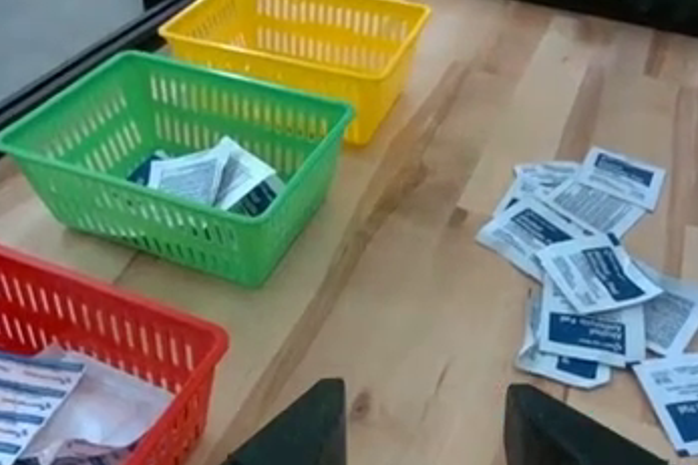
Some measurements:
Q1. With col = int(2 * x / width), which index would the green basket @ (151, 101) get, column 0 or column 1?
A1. column 0

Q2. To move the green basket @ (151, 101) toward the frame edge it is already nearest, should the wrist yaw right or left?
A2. right

